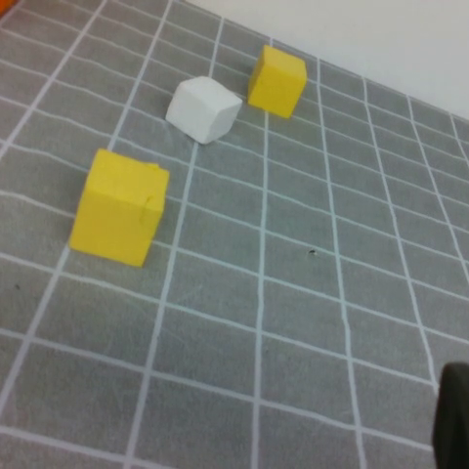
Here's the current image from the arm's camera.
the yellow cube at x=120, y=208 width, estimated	3.4 cm
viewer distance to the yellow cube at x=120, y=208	25.4 cm
